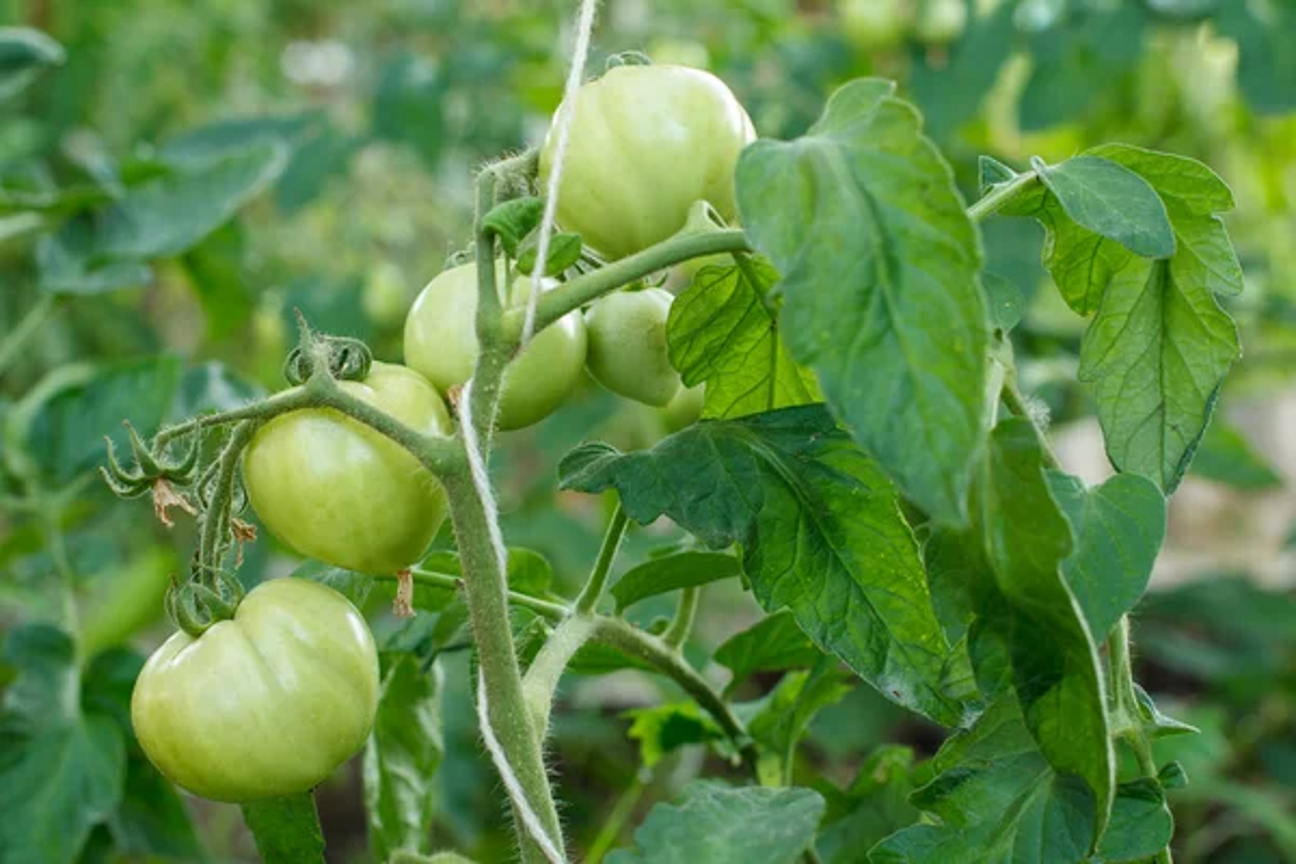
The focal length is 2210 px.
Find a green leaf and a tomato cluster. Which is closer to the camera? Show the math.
Green leaf: pixel (878, 284), depth ≈ 50.7 cm
Tomato cluster: pixel (379, 487), depth ≈ 56.9 cm
Compare the depths: 50.7 < 56.9
Answer: green leaf
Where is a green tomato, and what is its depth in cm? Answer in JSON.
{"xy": [260, 696], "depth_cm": 56.5}
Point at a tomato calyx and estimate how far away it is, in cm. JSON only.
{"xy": [204, 599], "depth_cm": 58.0}
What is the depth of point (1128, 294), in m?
0.633
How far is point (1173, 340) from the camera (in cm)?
62.7
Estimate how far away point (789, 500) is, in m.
0.613
